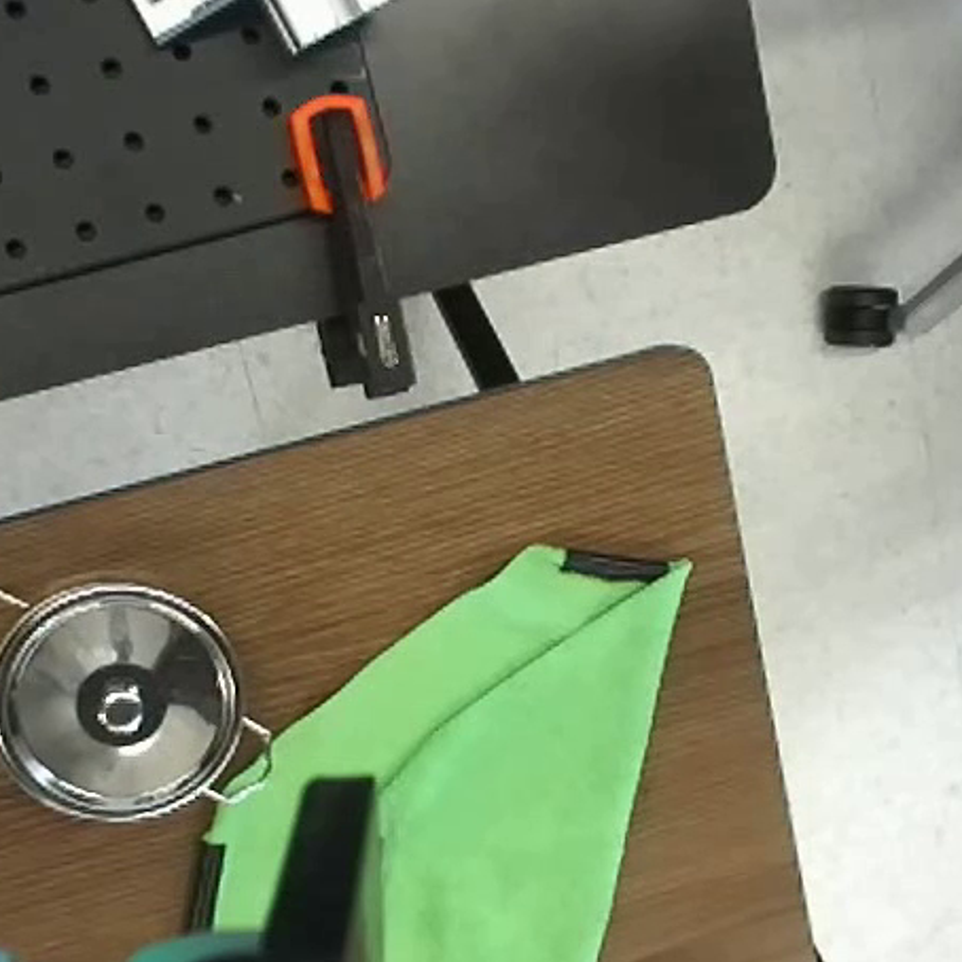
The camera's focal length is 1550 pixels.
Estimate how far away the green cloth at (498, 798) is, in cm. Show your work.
True size ≈ 16.3 cm
Endpoints: (272, 746), (625, 828)
Size in pixels = √((625 - 272)² + (828 - 746)²) = 362 px
Depth = focal length · true size / size in pixels = 1550 · 16.3 / 362 = 69.8 cm
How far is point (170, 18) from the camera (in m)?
0.55
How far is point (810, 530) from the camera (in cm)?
142.8
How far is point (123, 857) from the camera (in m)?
0.68
